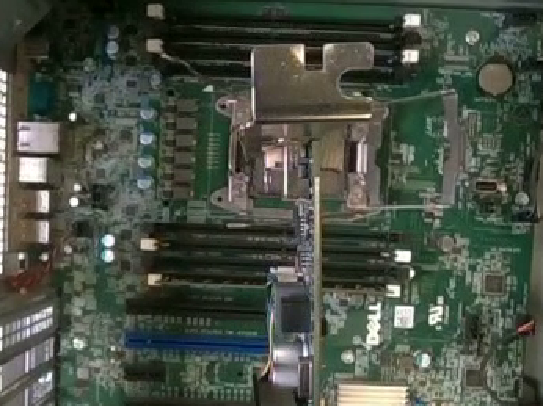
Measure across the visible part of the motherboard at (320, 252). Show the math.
Real size: about 28.1 cm
Endpoints: (61, 246), (530, 258)
Size in the image = sqrt((530 - 61)^2 + (258 - 246)^2) = 469 px
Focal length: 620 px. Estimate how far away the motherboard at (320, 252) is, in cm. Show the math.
Depth = focal length * real size / size in the image = 620 * 28.1 / 469 = 37.1 cm
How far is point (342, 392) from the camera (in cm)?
37.0
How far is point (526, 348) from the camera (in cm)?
38.0
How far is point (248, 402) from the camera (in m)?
0.376
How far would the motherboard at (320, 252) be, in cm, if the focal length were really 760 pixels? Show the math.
Depth = focal length * real size / size in the image = 760 * 28.1 / 469 = 45.5 cm
